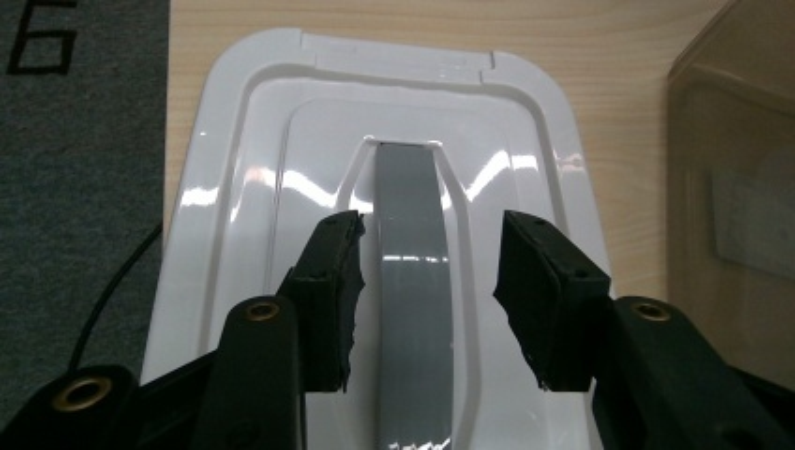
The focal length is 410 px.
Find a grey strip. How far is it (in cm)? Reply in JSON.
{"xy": [415, 389], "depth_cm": 13.3}
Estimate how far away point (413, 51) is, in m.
0.198
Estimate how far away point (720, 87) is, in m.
0.196
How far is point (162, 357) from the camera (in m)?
0.134
